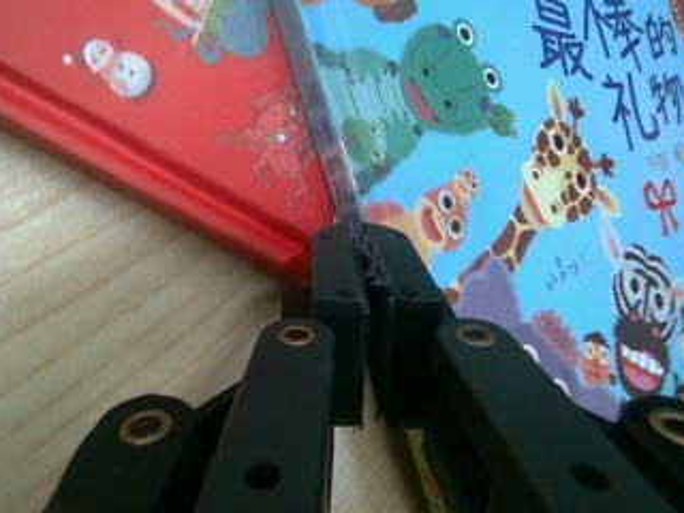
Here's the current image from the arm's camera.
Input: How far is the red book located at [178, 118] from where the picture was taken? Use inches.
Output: 3.7 inches
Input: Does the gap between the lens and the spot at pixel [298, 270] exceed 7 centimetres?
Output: yes
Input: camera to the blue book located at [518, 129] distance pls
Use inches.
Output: 5.8 inches
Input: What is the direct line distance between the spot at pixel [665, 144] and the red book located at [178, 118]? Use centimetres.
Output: 19.7 centimetres
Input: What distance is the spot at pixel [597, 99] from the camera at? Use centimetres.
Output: 17.5 centimetres
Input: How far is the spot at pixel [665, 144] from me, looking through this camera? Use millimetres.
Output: 198 millimetres
